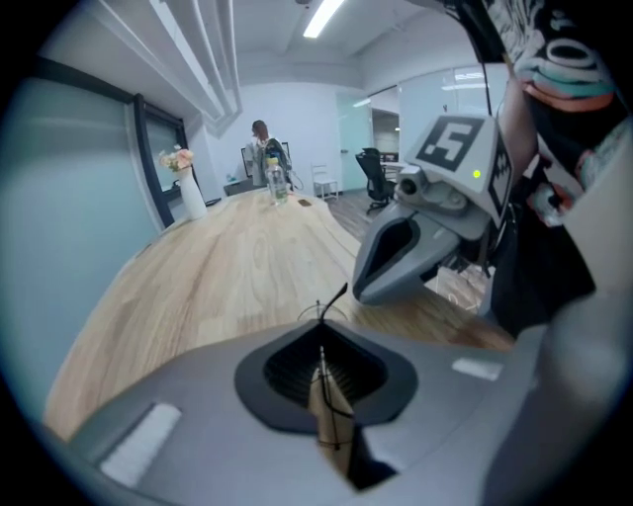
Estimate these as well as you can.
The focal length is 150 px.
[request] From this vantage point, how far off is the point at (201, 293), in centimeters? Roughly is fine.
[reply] ~19 centimeters
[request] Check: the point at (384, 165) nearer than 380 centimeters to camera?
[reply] yes
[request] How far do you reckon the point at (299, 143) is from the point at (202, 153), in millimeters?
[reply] ~1917 millimeters
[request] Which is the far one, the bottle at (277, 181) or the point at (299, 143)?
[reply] the point at (299, 143)
